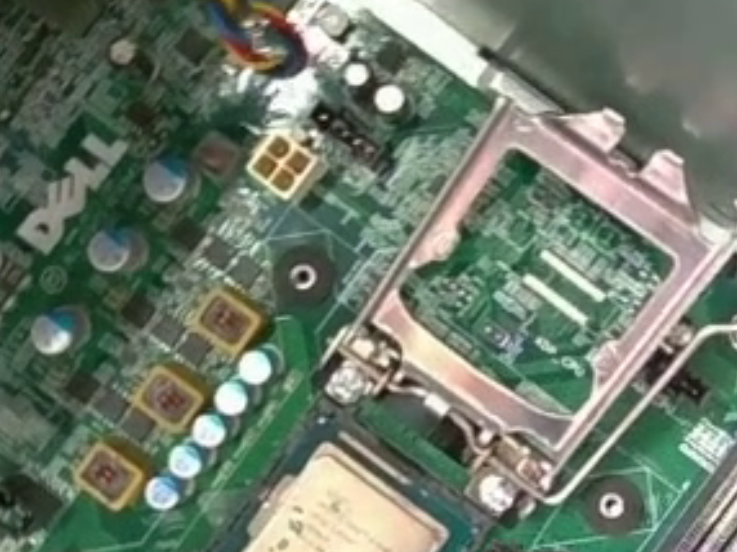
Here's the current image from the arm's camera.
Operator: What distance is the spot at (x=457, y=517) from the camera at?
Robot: It's 19.7 cm away.
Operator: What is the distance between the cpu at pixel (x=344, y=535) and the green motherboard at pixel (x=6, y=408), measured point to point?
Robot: approx 7.1 cm
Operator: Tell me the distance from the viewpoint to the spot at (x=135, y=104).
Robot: It's about 20.6 cm away.
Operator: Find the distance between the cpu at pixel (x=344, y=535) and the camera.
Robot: Maybe 19.7 cm.
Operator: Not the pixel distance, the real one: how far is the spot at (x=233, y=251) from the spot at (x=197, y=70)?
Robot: The distance is about 3.6 cm.
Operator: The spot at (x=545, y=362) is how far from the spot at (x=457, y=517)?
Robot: Around 3.4 cm, point to point.
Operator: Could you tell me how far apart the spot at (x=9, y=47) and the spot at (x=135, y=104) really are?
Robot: That's roughly 2.8 cm.
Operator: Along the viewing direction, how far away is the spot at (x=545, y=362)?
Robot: I'd estimate 19.9 cm.
